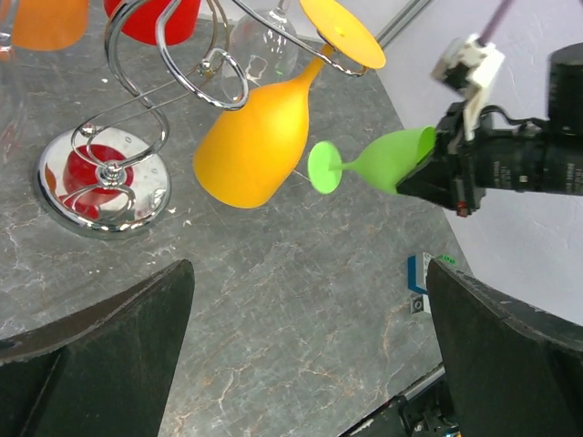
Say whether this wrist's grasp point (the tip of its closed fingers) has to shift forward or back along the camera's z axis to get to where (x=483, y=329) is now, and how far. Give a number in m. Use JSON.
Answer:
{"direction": "back", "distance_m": 0.052}

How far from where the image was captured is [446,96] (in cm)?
86.6

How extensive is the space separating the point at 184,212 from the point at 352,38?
34.1 centimetres

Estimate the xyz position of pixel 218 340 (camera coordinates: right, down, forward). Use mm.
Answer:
(-89, 149, 486)

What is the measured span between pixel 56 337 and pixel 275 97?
254 mm

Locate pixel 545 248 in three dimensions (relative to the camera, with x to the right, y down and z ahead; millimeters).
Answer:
(504, 59, 744)

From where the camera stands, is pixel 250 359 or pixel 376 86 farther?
pixel 376 86

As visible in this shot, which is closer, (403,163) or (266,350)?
(403,163)

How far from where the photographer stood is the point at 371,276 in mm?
664

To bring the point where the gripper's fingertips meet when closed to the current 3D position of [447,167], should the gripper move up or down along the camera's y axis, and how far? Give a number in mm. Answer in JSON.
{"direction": "up", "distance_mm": 68}

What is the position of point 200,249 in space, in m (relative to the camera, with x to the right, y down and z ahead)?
(-0.117, 0.041, 0.522)

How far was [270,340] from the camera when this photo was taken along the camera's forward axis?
52.1 cm

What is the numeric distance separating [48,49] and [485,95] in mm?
362

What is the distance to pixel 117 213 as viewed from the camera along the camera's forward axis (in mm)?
464

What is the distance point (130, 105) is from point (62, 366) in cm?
54.4

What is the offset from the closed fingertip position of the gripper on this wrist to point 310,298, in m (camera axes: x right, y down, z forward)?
(0.020, 0.099, 0.432)

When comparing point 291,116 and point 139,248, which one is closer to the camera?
point 291,116

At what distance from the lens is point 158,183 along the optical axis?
0.506m

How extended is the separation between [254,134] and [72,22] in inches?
6.80

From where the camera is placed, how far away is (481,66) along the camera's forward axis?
0.988 feet

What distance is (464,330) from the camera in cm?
10.8

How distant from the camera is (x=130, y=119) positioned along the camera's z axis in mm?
545

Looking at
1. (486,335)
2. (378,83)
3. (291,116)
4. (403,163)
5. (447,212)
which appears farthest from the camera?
(378,83)

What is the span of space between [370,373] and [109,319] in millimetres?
558

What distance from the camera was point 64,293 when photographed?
422mm

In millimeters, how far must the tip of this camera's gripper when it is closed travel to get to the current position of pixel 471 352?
64

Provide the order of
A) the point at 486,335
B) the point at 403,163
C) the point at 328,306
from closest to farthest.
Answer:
the point at 486,335, the point at 403,163, the point at 328,306
